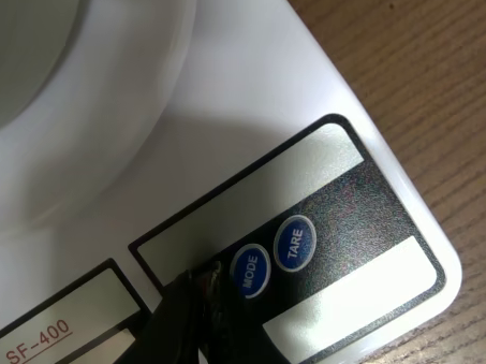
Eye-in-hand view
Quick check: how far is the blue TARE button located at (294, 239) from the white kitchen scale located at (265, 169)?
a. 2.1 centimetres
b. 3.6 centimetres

a. 2.1 centimetres

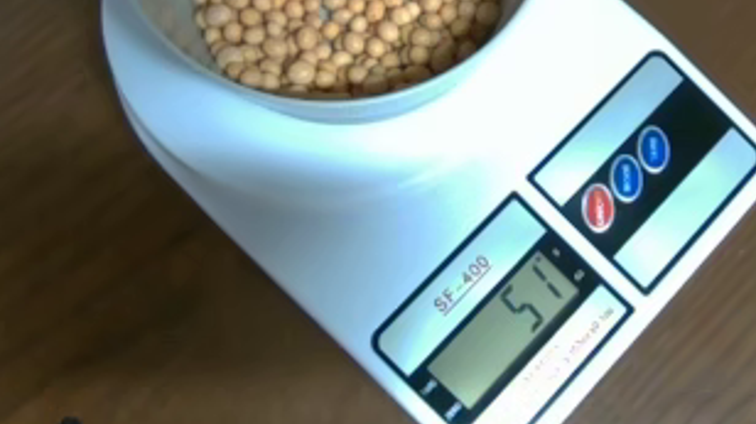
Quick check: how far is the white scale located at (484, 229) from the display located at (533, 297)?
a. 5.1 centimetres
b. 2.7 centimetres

b. 2.7 centimetres

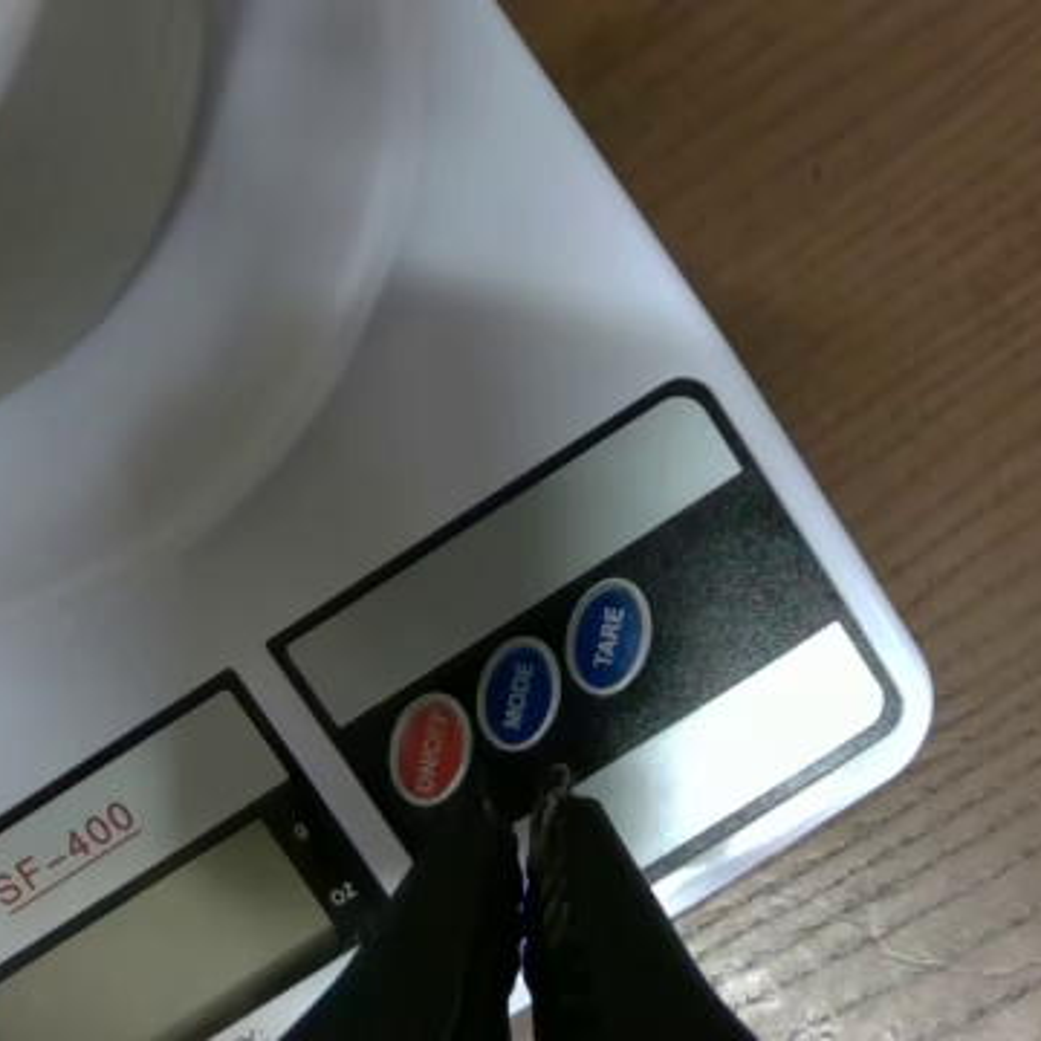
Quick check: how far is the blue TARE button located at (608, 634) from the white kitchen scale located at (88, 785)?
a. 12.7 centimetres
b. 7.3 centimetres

b. 7.3 centimetres

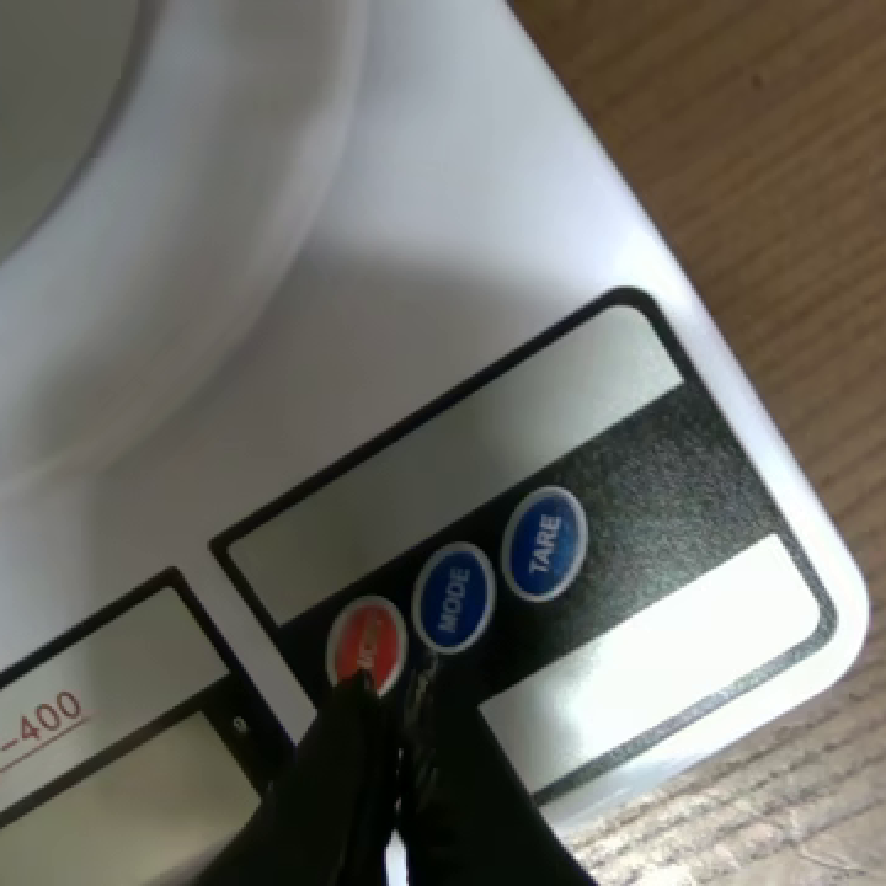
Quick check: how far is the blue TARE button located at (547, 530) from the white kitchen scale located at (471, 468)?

1.3 centimetres.

